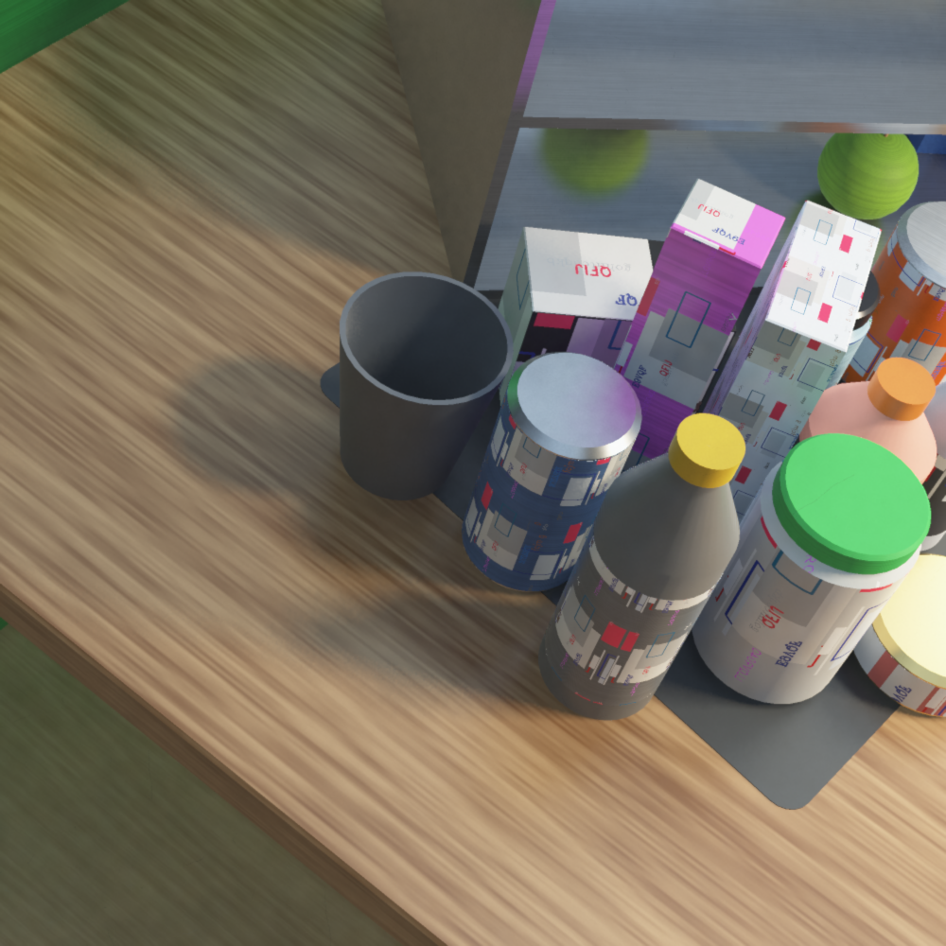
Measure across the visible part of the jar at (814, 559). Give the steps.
Real size ≈ 14.6 cm
Edges: (730, 686), (887, 450)
Size in pixels = √((887 − 730)² + (686 − 450)²) = 283 px
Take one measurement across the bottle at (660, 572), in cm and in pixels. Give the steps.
Real size ≈ 6.1 cm
Edges: (589, 532), (707, 598)
Size in pixels = √((707 − 589)² + (598 − 532)²) = 135 px
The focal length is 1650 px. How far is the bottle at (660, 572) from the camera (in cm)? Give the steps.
Distance = focal length × real size ÷ size in pixels = 1650 × 6.1 ÷ 135 = 74.6 cm
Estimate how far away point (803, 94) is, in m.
0.93
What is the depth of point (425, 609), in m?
0.84
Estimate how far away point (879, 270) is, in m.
0.94
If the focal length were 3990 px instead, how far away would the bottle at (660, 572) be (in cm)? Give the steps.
Distance = focal length × real size ÷ size in pixels = 3990 × 6.1 ÷ 135 = 180.3 cm
